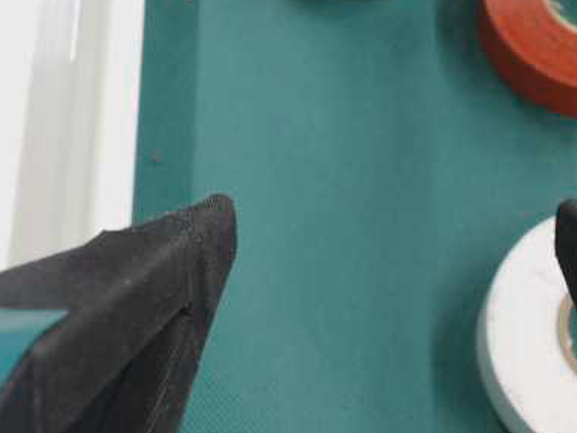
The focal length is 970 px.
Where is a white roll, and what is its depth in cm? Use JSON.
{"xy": [547, 400], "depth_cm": 26.0}
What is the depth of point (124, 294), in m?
0.117
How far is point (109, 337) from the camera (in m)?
0.113
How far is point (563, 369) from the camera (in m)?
0.264
